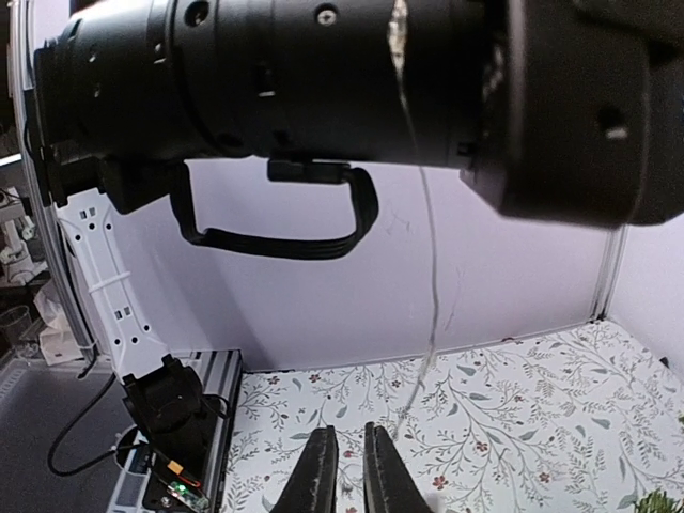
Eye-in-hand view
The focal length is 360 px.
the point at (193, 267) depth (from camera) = 540mm.
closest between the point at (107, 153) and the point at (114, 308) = The point at (107, 153).
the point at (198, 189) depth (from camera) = 495mm.
